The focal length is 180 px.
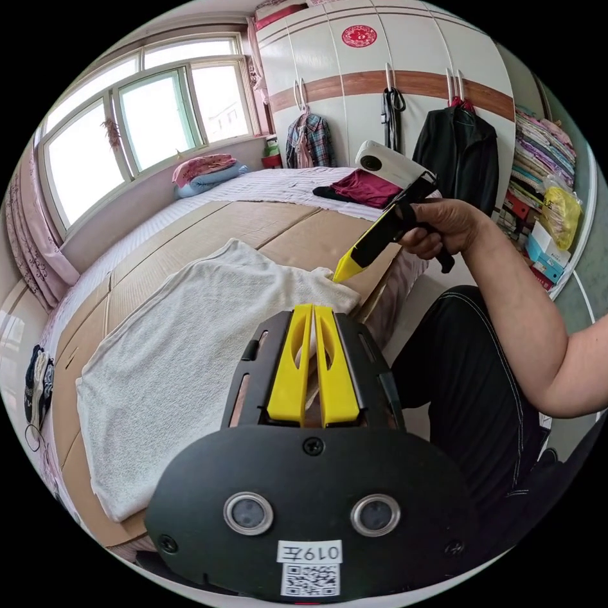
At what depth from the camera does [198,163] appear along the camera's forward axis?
170.5 cm

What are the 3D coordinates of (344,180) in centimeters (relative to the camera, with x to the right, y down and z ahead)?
(24.0, -74.7, 93.5)

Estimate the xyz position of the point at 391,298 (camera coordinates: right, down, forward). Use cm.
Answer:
(22.4, -1.5, 43.4)

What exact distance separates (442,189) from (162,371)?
2.629 metres

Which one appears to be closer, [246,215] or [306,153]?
[246,215]

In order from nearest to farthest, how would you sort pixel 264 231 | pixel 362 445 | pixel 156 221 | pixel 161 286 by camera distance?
1. pixel 362 445
2. pixel 161 286
3. pixel 264 231
4. pixel 156 221

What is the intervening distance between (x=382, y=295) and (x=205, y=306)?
16.63 inches

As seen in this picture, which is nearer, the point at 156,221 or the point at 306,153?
the point at 156,221

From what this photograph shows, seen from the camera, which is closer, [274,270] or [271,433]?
[271,433]

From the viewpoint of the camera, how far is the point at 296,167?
2393 mm

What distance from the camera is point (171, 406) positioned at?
251 millimetres

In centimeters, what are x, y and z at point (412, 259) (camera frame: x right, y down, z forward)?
(36.8, -15.0, 53.6)

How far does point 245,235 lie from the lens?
0.655 m

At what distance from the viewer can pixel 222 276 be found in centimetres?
46.4

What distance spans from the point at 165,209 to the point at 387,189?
105.80 inches

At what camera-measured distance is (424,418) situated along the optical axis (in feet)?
2.638

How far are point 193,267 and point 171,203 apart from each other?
266.7 centimetres

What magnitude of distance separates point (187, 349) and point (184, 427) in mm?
162

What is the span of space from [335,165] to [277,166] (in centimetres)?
130.5

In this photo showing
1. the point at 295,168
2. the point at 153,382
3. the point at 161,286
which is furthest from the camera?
the point at 295,168

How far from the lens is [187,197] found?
1.915 m

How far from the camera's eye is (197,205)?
139.3 centimetres

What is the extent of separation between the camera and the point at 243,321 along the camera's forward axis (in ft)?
1.193
